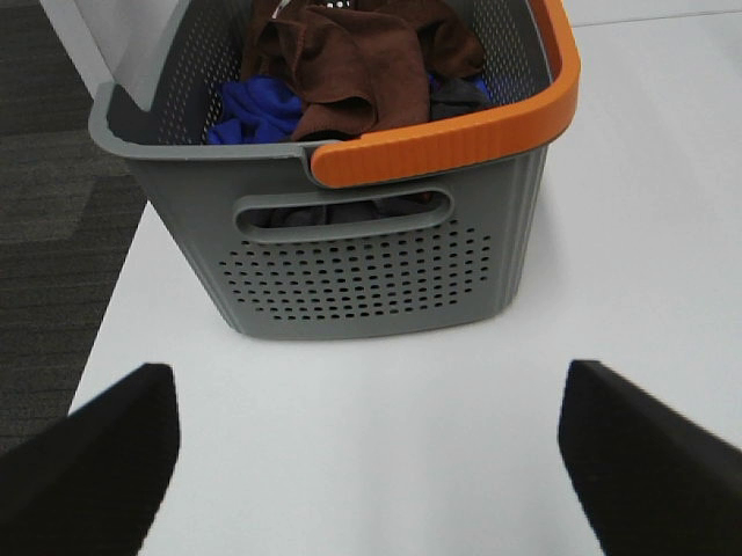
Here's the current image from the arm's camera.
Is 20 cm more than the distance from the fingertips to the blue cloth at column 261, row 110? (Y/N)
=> N.
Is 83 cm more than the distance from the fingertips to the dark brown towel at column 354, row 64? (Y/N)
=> Y.
